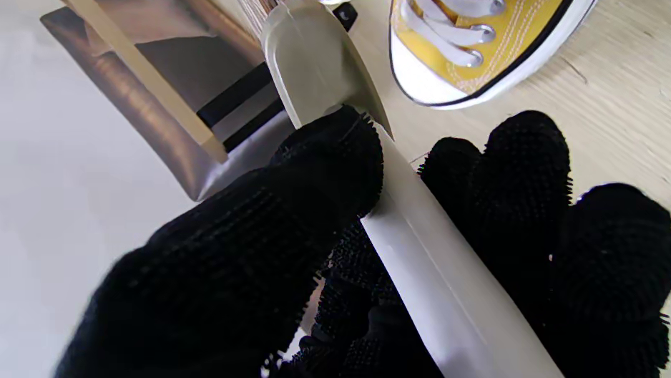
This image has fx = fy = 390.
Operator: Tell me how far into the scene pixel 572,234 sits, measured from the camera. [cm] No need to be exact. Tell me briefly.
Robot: The camera is 7 centimetres from pixel 572,234.
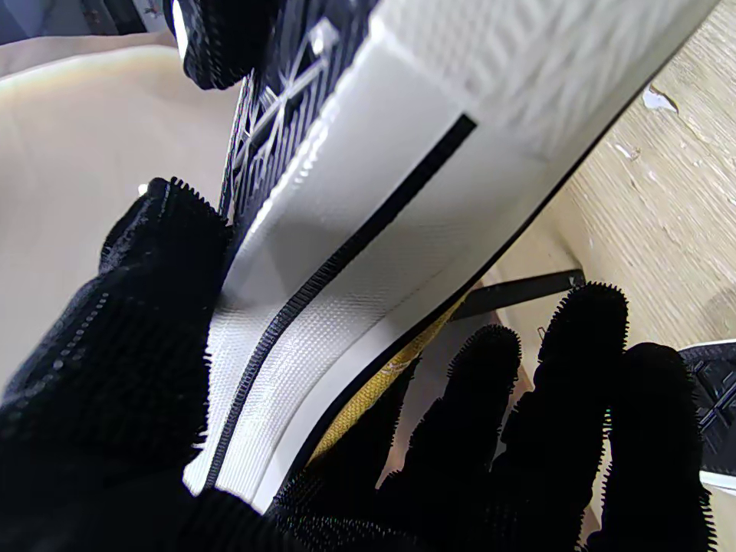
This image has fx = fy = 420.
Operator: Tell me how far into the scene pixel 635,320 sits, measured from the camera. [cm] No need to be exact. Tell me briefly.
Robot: The camera is 28 centimetres from pixel 635,320.
